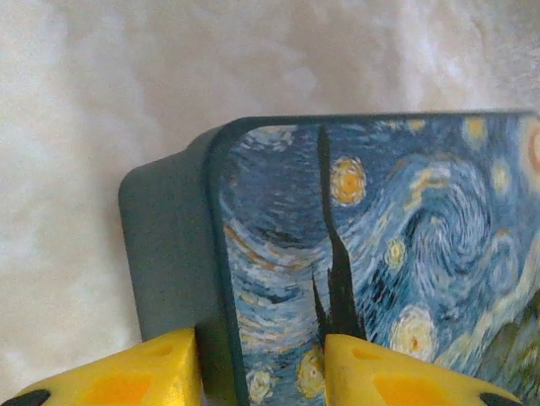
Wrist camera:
The real-world distance between pixel column 216, row 263 and pixel column 290, row 60 is approximately 13.7cm.
Looking at pixel column 206, row 184 and pixel column 528, row 282, the one further back is pixel column 528, row 282.
The camera is separated from pixel column 290, row 60 by 18.8cm.
The camera sees pixel column 189, row 264 at a depth of 9.0cm.
